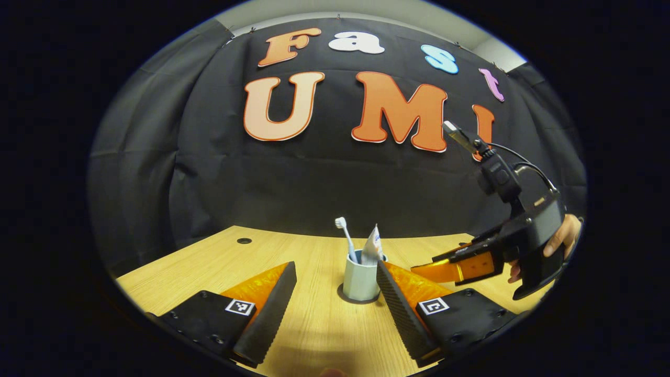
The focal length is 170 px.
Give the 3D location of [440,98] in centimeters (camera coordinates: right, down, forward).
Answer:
(44.5, -43.8, 48.5)

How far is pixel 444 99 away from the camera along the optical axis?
0.485 meters

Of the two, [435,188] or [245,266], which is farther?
[435,188]

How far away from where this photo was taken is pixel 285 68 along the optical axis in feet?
1.663

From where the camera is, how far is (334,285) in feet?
1.148

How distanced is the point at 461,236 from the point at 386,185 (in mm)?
544

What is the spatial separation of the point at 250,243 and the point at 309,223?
24.8 cm

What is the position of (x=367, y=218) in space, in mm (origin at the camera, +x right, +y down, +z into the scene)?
(127, 124, 634)

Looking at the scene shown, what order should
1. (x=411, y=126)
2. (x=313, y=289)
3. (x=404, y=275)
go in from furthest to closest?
(x=411, y=126) → (x=313, y=289) → (x=404, y=275)

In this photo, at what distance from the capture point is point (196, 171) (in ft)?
1.625

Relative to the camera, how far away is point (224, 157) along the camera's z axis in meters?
0.590

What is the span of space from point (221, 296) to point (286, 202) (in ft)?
1.870

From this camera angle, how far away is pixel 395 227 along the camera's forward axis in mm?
639

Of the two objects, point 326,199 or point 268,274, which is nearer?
point 268,274

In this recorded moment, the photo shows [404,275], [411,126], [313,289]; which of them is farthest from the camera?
[411,126]

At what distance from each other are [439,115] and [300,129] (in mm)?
554

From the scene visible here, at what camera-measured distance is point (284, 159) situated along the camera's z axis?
1.904ft

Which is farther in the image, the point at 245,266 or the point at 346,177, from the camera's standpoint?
the point at 346,177

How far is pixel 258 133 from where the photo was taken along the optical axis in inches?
21.70

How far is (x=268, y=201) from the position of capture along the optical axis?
0.620m

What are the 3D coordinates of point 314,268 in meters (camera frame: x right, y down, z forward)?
(-0.059, 0.255, 0.426)

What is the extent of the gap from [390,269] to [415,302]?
0.049 m

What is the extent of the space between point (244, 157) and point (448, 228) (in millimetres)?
983
